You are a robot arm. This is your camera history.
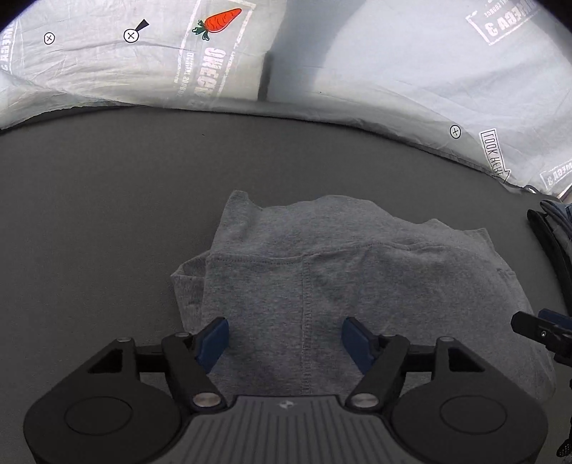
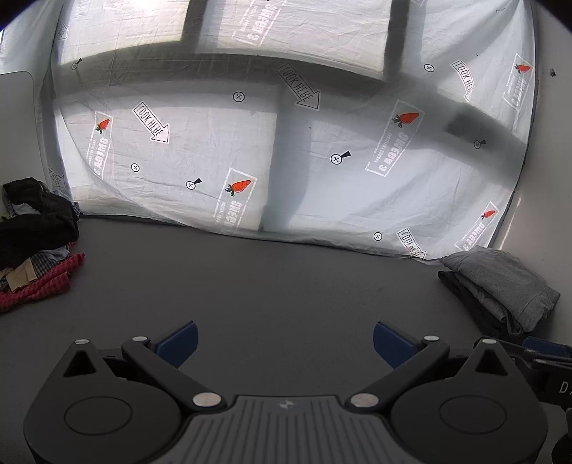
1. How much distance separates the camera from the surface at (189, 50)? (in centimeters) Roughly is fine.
49
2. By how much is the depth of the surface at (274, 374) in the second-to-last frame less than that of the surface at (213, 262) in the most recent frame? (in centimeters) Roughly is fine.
47
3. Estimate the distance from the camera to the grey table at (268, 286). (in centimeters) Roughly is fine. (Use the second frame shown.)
59
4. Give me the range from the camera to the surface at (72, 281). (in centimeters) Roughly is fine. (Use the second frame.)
47
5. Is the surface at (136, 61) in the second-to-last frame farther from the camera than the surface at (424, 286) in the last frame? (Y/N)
N.
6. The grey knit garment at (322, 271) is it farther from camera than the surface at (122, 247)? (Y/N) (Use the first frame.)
N.
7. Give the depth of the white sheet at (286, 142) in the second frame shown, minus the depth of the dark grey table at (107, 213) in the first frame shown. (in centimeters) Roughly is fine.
40
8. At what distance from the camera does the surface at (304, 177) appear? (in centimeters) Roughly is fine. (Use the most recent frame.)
67
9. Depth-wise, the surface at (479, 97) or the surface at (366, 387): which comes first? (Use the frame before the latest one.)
surface at (366, 387)
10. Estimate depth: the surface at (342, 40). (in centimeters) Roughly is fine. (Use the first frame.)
26
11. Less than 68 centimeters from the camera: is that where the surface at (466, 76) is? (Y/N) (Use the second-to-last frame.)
Y.
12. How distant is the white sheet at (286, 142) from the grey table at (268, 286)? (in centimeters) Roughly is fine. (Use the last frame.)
36
